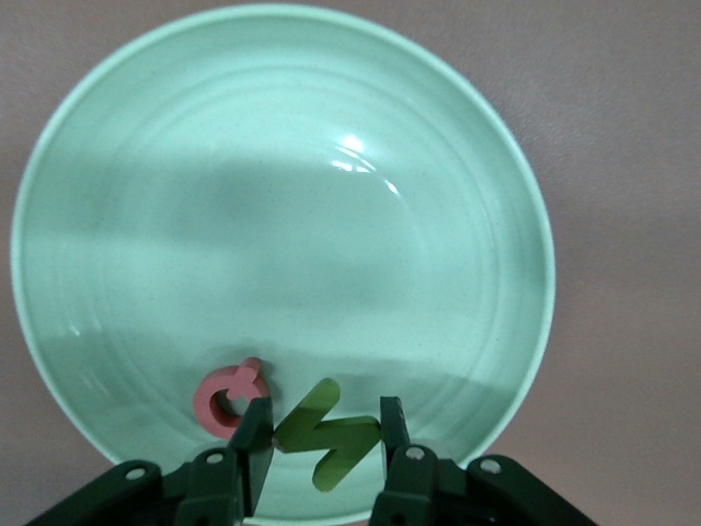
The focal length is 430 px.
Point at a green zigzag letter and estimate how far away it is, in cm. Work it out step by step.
Pixel: (328, 439)
Edges: (296, 405), (357, 464)
Size in pixels = sqrt((357 - 296)^2 + (464 - 405)^2) = 85 px
True size: about 3.0 cm
Distance = focal length * true size / size in pixels = 430 * 3.0 / 85 = 15.2 cm
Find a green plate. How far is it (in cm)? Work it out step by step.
Pixel: (286, 164)
Edges: (11, 242), (550, 232)
Size in pixels = sqrt((550 - 11)^2 + (242 - 232)^2) = 539 px
True size: about 19.2 cm
Distance = focal length * true size / size in pixels = 430 * 19.2 / 539 = 15.3 cm
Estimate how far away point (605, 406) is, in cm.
18.6
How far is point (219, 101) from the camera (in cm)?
15.8
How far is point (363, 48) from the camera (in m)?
0.14
